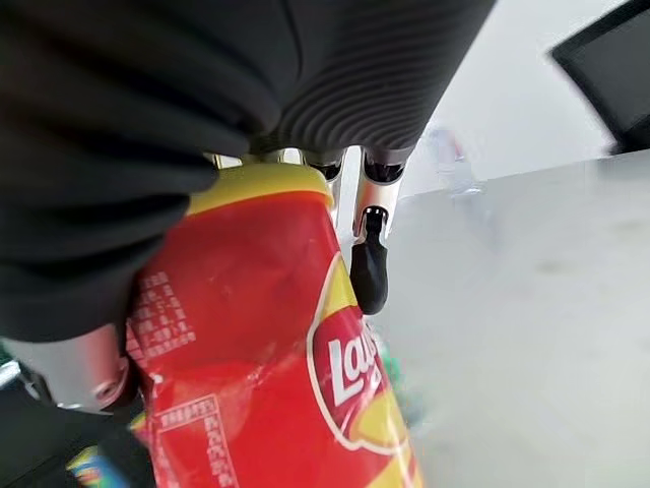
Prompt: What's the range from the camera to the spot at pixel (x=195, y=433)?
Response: 76 millimetres

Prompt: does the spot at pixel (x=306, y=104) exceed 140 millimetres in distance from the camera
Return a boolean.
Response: false

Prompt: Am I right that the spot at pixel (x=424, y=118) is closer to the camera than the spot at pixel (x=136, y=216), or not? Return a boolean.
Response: false

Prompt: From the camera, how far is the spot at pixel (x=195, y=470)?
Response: 75 millimetres

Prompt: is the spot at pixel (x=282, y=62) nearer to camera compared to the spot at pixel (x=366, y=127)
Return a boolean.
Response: true

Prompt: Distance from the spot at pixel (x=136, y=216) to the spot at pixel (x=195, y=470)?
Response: 60 millimetres

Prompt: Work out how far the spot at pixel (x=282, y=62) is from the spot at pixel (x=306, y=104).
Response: 14 millimetres

